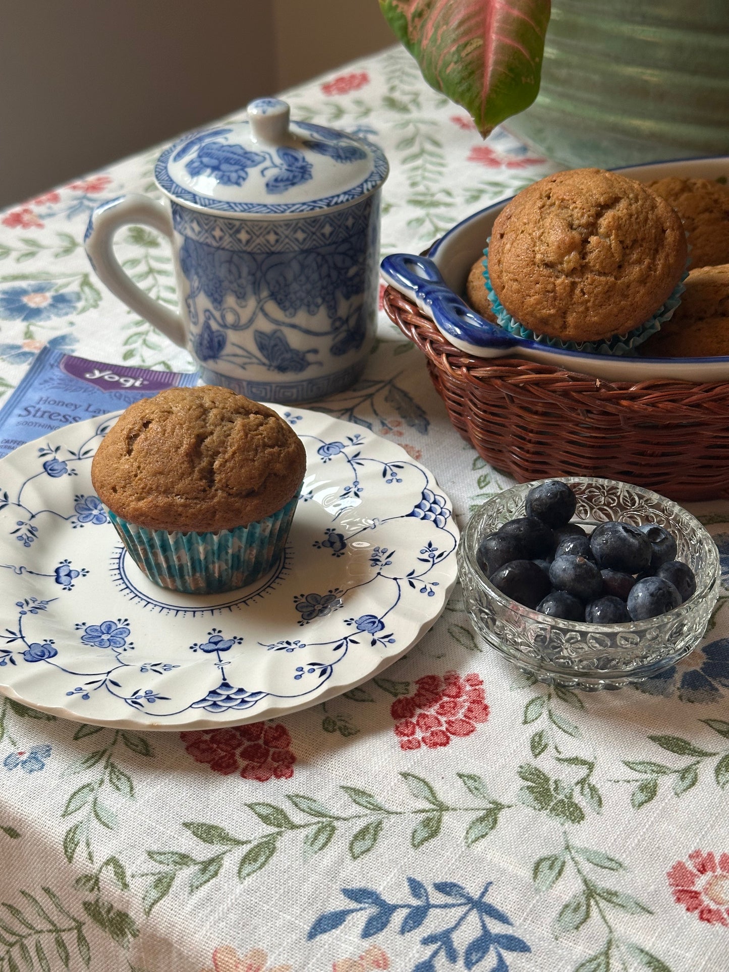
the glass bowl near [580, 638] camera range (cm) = 44.2
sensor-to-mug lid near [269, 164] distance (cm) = 55.5
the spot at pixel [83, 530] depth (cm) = 52.5
